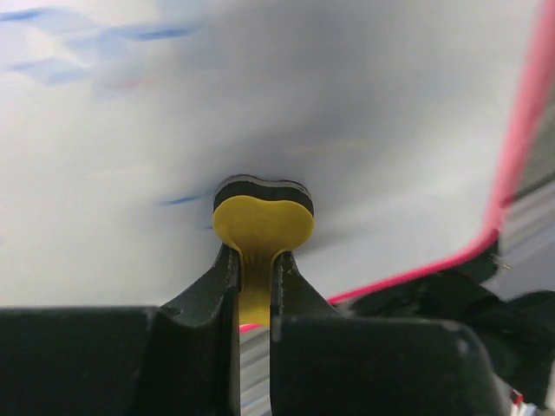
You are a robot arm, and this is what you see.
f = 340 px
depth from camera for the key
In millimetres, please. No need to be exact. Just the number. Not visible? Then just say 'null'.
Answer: null
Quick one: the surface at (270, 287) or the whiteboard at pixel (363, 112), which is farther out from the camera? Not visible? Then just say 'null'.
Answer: whiteboard at pixel (363, 112)
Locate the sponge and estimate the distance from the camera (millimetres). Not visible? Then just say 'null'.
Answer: (264, 226), 123 millimetres
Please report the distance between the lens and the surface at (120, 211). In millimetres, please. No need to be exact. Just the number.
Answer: 127
